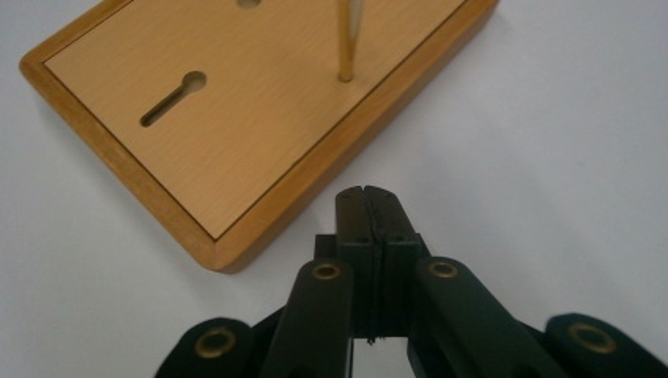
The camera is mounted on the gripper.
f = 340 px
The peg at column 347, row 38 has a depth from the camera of 12.1 cm.
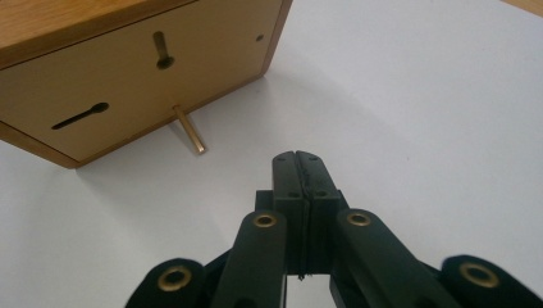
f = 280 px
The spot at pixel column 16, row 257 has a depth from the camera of 16.4 cm.
